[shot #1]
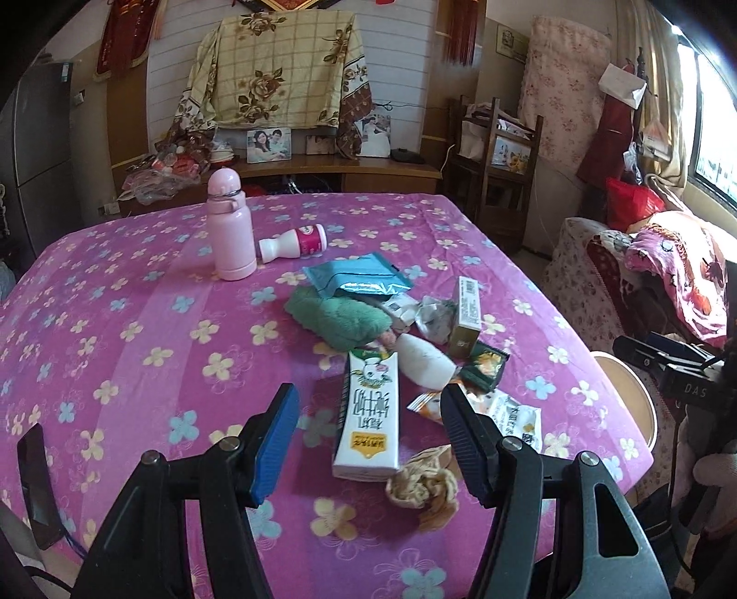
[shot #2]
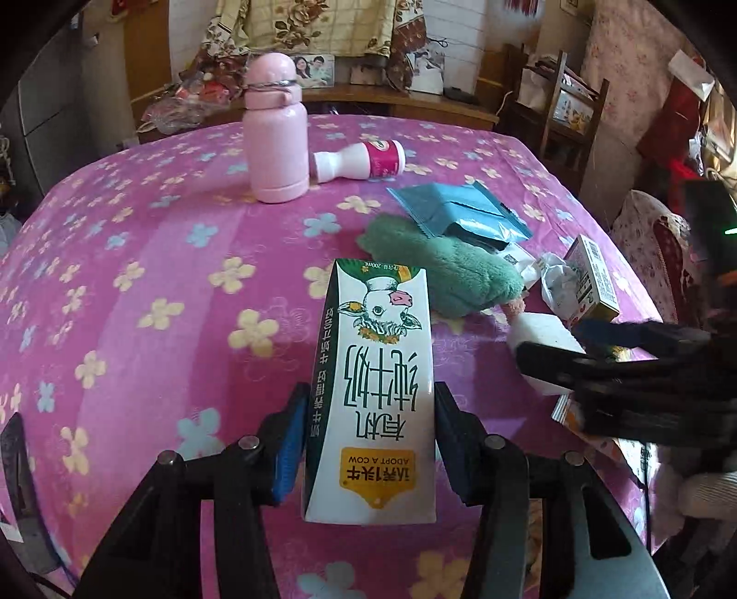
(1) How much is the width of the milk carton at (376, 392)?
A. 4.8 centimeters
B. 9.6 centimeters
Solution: A
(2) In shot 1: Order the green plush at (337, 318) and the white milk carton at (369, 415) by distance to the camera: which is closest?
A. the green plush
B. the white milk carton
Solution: B
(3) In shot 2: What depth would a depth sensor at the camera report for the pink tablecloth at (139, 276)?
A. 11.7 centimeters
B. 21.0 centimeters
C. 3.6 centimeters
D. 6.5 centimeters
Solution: B
